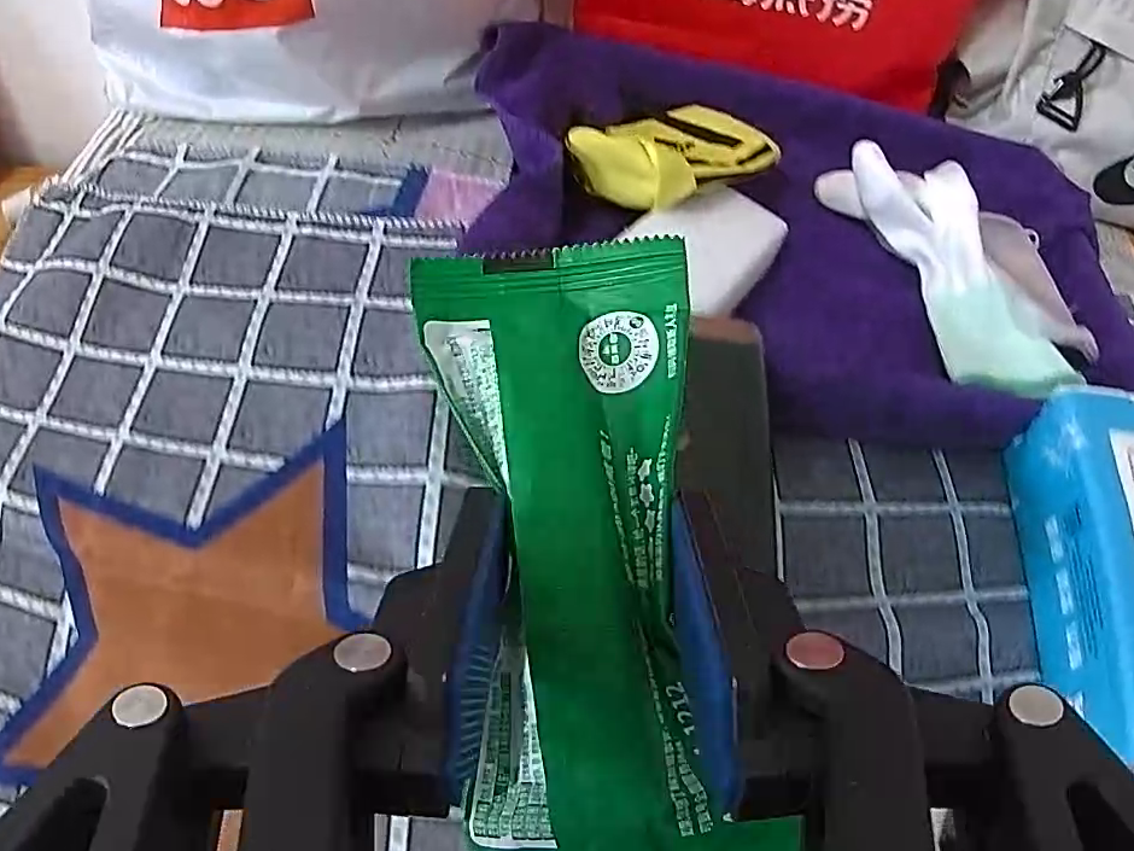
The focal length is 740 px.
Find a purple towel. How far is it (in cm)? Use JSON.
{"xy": [878, 266], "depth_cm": 35.8}
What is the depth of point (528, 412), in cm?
11.2
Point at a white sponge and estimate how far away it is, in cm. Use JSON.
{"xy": [718, 240], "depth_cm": 30.7}
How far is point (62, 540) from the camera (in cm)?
21.3
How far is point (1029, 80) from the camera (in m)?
0.397
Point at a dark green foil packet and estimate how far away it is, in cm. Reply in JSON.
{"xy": [591, 536], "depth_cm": 10.5}
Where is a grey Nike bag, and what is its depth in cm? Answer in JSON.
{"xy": [1128, 114], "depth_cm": 37.4}
